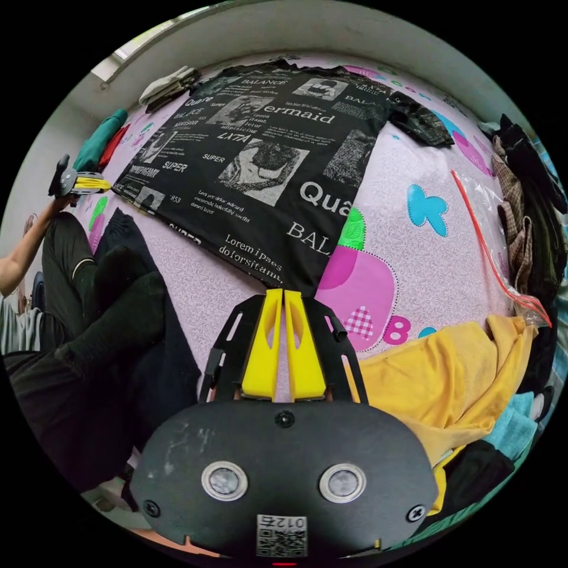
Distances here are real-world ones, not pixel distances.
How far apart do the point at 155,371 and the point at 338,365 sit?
0.969 feet

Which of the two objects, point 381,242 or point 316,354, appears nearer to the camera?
point 316,354

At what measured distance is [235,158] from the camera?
0.734ft

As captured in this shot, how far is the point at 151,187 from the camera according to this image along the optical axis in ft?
0.817

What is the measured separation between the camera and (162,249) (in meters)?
0.237

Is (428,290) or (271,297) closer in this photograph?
(271,297)

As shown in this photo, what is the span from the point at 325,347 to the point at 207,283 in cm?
19.9

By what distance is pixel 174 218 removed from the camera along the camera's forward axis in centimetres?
23.3

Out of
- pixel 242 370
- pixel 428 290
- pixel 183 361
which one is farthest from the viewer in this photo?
pixel 183 361

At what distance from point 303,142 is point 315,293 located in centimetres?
24.7

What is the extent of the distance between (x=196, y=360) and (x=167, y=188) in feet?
1.046

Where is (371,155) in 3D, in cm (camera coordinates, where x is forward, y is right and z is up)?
(19.9, 14.6, 22.0)

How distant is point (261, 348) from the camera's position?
2.95 inches

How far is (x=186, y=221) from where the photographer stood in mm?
230

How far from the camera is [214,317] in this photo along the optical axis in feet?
0.716

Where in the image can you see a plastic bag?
[491,236]

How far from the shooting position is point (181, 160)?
240 mm

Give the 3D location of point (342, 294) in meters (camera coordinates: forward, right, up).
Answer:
(0.200, 0.073, -0.006)

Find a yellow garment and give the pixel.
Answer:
[449, 373]
